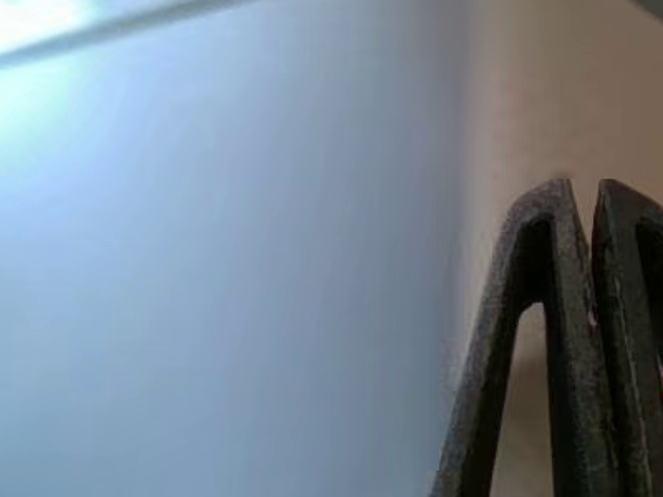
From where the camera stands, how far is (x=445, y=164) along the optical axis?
86.1cm

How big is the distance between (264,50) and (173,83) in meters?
0.06

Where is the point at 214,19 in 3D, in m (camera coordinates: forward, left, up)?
(0.669, 0.069, 0.140)

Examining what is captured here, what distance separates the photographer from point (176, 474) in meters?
0.91

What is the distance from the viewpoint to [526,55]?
837 mm

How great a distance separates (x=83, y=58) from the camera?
0.64 m

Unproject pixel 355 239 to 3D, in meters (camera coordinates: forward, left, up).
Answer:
(0.854, -0.021, 0.007)

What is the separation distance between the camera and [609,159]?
97.4cm

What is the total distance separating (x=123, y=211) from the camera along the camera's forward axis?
28.34 inches

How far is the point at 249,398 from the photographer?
2.965ft

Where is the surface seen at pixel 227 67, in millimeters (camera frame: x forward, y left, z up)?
(694, 63, 115)

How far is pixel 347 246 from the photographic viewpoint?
0.85 meters

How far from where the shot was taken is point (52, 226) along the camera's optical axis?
700mm
